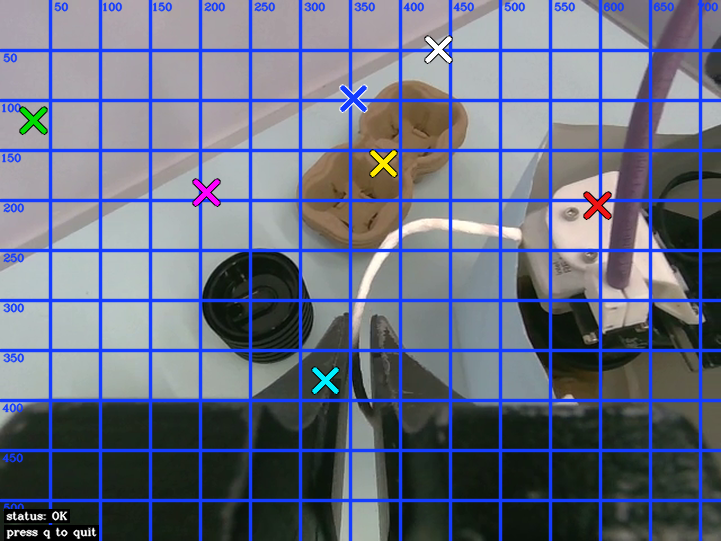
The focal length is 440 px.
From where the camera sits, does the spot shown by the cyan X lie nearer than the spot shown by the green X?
Yes.
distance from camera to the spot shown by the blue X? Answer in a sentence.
The estimated depth of the spot shown by the blue X from the camera is 22.6 inches.
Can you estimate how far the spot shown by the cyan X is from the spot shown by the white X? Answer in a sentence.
Between the spot shown by the white X and the spot shown by the cyan X, the distance is 24.6 inches.
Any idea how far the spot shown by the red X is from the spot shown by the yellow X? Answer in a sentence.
The distance from the spot shown by the red X to the spot shown by the yellow X is 11.9 inches.
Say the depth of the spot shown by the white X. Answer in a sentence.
Relative to the camera, the spot shown by the white X sits at a depth of 23.9 inches.
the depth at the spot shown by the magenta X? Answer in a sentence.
The depth of the spot shown by the magenta X is 20.5 inches.
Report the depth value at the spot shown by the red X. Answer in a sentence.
The photo places the spot shown by the red X at a depth of 6.7 inches.
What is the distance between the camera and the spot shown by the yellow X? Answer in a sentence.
The depth of the spot shown by the yellow X is 17.7 inches.
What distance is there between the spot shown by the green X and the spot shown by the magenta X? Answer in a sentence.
Measured in 3D, the distance from the spot shown by the green X to the spot shown by the magenta X is 6.8 inches.
